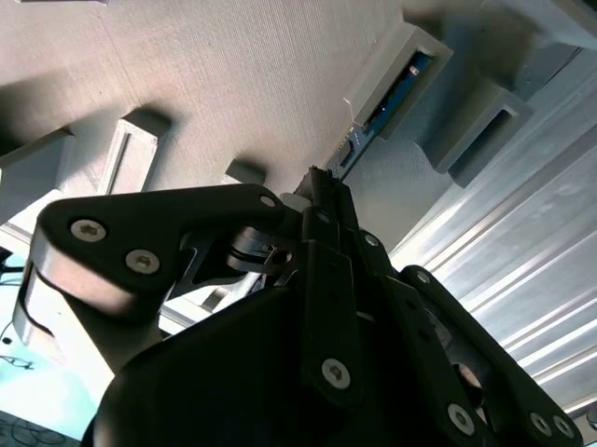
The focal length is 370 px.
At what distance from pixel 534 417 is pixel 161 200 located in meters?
0.10

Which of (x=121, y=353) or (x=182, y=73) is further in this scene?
(x=182, y=73)

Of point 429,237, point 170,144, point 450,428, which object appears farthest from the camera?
point 429,237

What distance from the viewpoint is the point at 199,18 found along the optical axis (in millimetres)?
136

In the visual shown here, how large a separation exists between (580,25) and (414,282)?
0.08 metres

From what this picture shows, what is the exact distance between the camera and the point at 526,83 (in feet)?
0.46

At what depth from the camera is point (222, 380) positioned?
2.49 inches

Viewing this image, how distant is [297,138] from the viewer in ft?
0.52

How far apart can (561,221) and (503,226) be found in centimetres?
2.6

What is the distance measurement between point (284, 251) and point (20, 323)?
0.07 meters

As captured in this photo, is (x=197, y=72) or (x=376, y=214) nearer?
(x=197, y=72)

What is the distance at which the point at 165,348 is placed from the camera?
6.4 centimetres

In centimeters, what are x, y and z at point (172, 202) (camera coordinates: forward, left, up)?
(9.5, 3.2, 0.5)

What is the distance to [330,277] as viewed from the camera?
0.301 feet

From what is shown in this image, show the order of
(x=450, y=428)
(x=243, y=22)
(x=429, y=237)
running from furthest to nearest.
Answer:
(x=429, y=237) > (x=243, y=22) > (x=450, y=428)

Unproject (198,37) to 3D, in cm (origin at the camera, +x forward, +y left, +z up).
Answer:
(14.0, 3.8, 7.0)

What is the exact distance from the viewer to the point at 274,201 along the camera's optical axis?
0.12 m

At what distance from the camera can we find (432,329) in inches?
3.55

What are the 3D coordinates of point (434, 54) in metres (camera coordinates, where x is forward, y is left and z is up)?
(0.116, -0.043, 0.052)

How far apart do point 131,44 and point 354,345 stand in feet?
0.46

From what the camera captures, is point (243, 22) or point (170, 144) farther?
point (170, 144)

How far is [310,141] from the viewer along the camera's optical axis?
0.521ft

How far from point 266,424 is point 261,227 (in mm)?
61
